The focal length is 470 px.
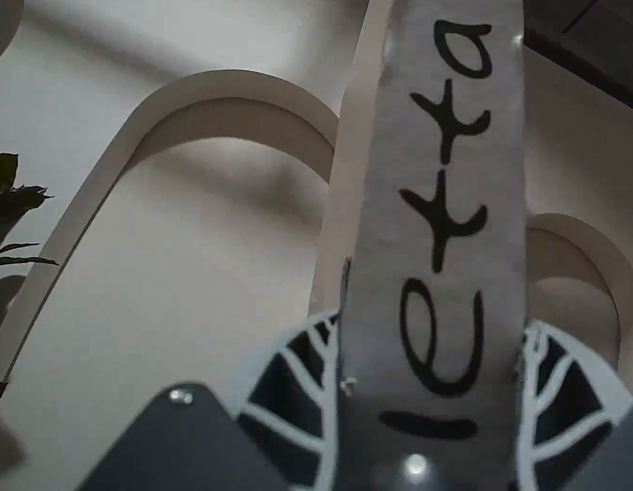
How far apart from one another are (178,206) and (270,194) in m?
0.31

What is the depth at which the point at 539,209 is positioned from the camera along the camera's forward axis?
67.10 inches

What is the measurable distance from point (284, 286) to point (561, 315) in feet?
3.73

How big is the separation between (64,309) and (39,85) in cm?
69.4

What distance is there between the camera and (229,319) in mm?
1576

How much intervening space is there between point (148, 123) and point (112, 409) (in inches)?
35.91

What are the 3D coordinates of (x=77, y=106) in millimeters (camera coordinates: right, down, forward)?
(-753, -414, 1473)

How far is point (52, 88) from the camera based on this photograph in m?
1.47

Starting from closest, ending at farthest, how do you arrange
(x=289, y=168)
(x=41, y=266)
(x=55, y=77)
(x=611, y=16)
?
1. (x=41, y=266)
2. (x=55, y=77)
3. (x=289, y=168)
4. (x=611, y=16)

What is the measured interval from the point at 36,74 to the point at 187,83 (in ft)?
1.56

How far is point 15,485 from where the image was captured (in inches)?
52.46

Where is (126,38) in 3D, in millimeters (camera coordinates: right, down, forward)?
(-664, -681, 1573)

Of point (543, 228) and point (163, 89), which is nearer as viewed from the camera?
point (163, 89)

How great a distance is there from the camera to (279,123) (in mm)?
1810

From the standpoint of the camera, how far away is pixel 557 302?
182.1 centimetres

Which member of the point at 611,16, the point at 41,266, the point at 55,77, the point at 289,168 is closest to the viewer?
the point at 41,266

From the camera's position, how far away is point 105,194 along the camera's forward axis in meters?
1.61

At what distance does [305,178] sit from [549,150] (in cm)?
103.9

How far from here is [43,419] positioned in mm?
1404

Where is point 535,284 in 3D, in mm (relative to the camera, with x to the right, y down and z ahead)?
(890, 185, 1825)

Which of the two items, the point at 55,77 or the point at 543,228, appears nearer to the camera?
the point at 55,77

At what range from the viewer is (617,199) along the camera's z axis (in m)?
1.80

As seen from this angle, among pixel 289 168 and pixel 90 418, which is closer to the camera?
pixel 90 418
